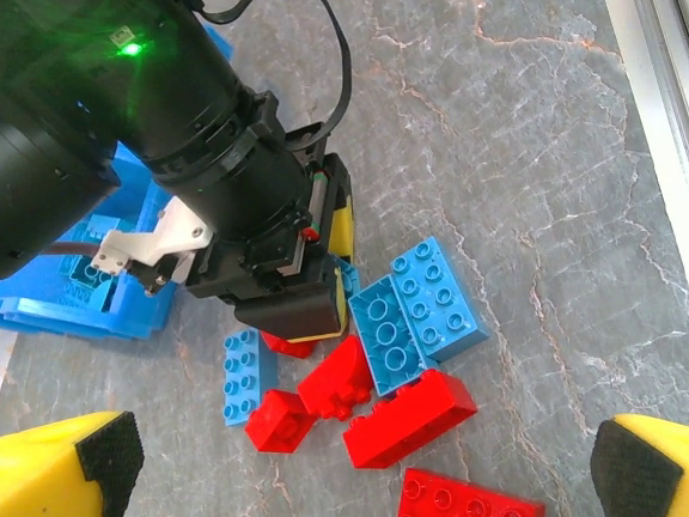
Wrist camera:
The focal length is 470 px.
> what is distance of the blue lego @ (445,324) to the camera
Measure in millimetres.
250 mm
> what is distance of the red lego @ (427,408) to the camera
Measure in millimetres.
227 mm
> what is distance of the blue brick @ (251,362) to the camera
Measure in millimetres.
319 mm
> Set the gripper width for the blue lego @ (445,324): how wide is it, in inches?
1.3 in
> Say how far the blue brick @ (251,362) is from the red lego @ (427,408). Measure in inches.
5.5 in
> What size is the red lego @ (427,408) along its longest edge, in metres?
0.068 m
